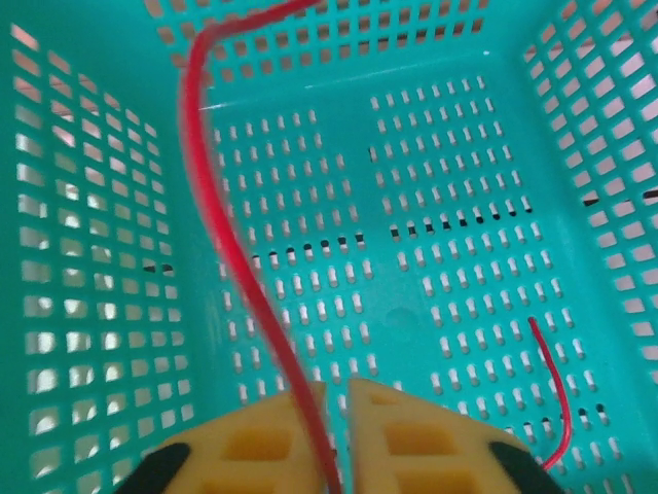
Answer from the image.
Do we move right or left to line up with the teal basket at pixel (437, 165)? Tell me briefly. Answer: Confirmed: right.
Looking down the gripper's axis, how far ahead of the tips is the teal basket? I need it in cm. Tell me briefly. Answer: Close to 14.6cm.
